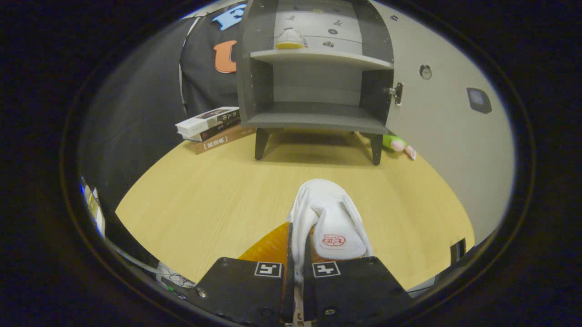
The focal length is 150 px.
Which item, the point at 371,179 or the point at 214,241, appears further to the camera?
the point at 371,179

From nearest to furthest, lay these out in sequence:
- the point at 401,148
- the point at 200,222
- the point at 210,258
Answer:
the point at 210,258
the point at 200,222
the point at 401,148

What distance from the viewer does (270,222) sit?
0.767 ft

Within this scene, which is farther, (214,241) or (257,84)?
(257,84)

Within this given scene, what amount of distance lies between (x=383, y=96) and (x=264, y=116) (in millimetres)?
315

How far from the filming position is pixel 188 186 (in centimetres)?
30.3

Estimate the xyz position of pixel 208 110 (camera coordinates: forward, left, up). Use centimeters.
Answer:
(71.9, 52.0, 40.6)

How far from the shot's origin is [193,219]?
22.3 centimetres

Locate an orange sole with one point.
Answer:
(289, 46)

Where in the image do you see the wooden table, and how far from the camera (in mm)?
[204,200], 270 mm

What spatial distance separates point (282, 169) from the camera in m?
0.362

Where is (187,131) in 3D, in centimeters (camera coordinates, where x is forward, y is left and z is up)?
(36.9, 34.4, 13.7)

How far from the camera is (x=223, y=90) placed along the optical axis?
0.640 metres

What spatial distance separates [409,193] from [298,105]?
0.439m

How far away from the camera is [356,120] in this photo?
317mm

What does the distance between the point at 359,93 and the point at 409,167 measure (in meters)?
0.359

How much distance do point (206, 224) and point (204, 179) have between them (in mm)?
155

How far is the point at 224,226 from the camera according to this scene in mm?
220

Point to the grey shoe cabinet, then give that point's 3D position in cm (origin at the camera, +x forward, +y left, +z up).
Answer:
(315, 81), at (45.5, -7.4, 36.9)

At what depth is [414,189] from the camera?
0.287m

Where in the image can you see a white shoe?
(330, 218)
